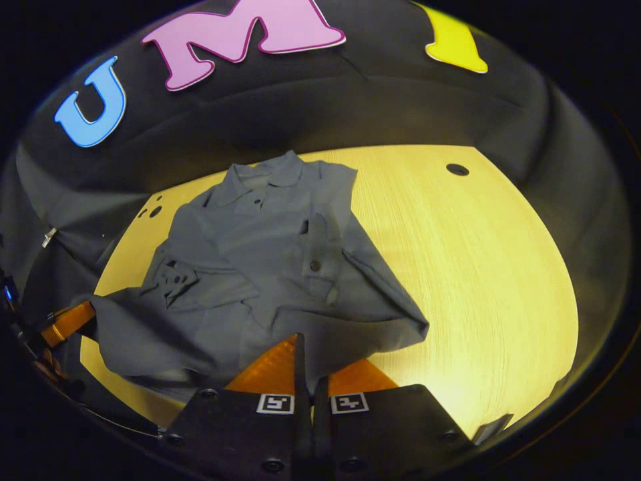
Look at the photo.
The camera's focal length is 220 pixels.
- farther from viewpoint the spot at pixel (218, 218) vs the spot at pixel (288, 161): the spot at pixel (288, 161)
- the spot at pixel (246, 313) depth from viewpoint: 25.5 cm
- viewer distance to the spot at pixel (282, 178): 46.1 cm
- camera range to the spot at pixel (199, 176): 56.1 cm
- the spot at pixel (186, 315) depth value: 26.8 cm
- depth of the spot at pixel (461, 216): 31.1 cm
- real distance the spot at pixel (199, 176) to the spot at pixel (461, 216): 68.9 cm
